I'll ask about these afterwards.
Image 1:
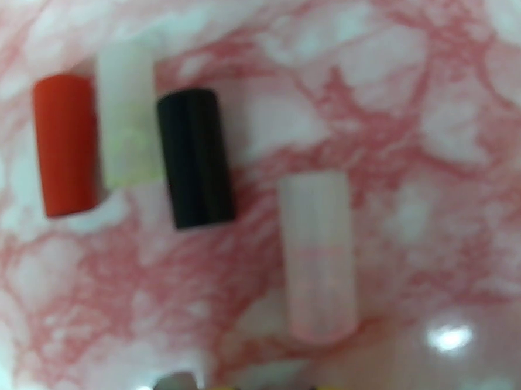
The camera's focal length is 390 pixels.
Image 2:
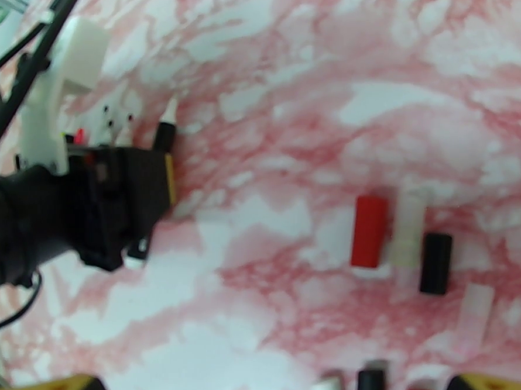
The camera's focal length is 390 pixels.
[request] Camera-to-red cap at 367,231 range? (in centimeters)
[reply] I'd say 19.9 centimetres.
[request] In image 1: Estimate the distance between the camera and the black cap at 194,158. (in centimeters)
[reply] It's roughly 8.3 centimetres from the lens.
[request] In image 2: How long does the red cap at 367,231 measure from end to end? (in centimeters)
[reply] It's about 3.8 centimetres long.
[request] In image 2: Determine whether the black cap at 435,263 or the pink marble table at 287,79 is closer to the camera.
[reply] The black cap is the nearer one.
